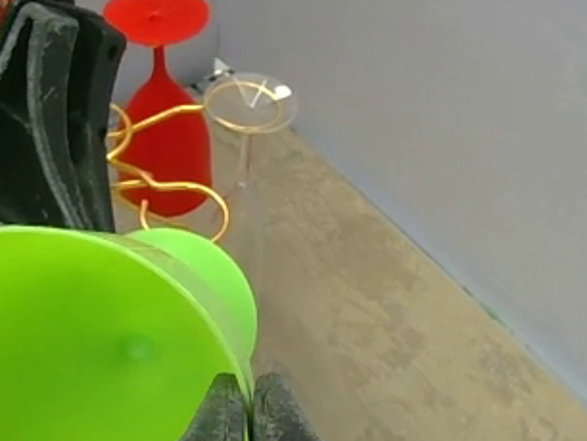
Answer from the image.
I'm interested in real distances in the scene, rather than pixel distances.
the spot at pixel [18, 369] to the spot at pixel [162, 328] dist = 34 mm
distance the spot at pixel [8, 353] to the spot at pixel [334, 255] = 667 mm
the spot at pixel [165, 430] or the spot at pixel [16, 123] in front = the spot at pixel [165, 430]
the spot at pixel [334, 255] distance from lens = 822 mm
